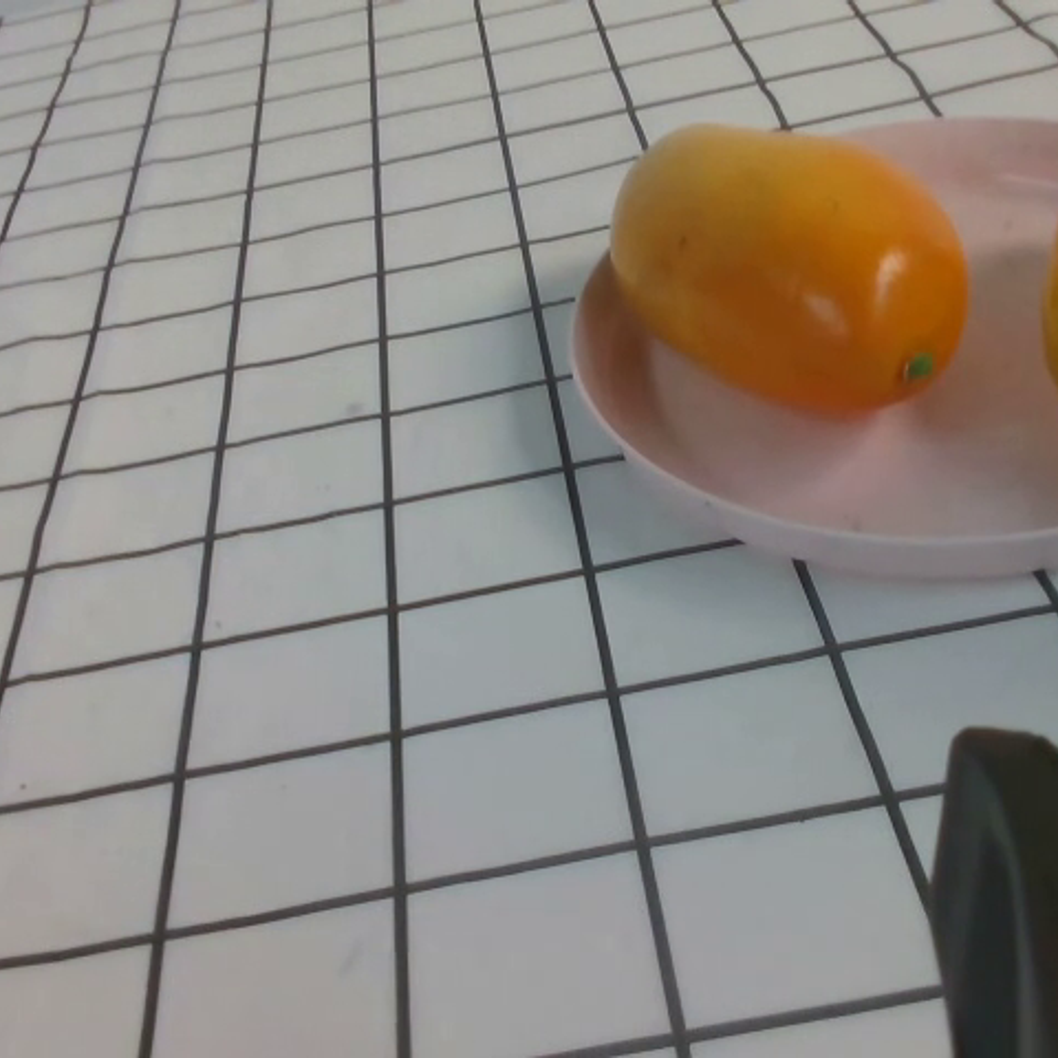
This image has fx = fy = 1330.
### Edge to edge, how wide is the fruit at (x=787, y=258)?
Options: 4.1 centimeters | 6.2 centimeters
6.2 centimeters

